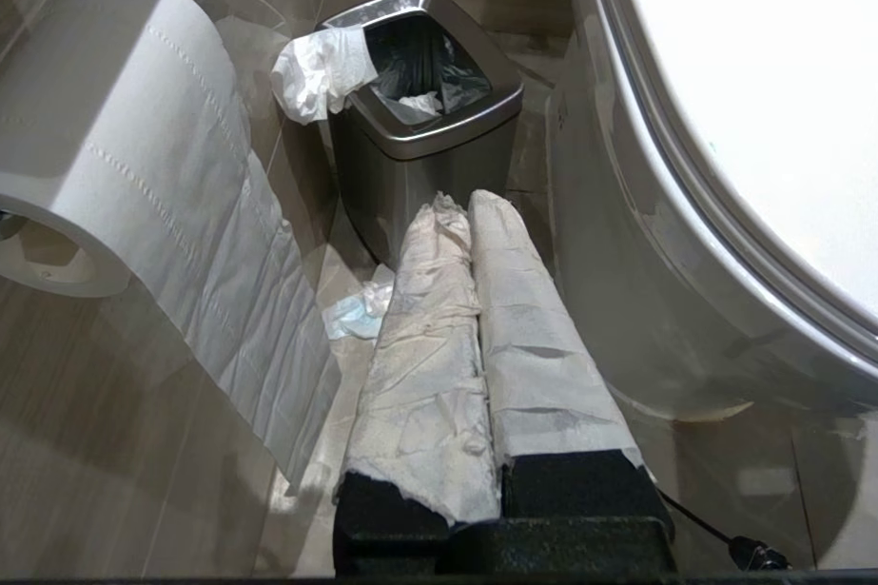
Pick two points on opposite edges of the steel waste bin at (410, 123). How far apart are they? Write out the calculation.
True size ≈ 22.1 cm
Edges: (333, 144), (524, 93)
Apparent size = sqrt((524 - 333)^2 + (144 - 93)^2) = 198 px
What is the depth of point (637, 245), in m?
0.486
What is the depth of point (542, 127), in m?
1.033
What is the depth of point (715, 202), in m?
0.383
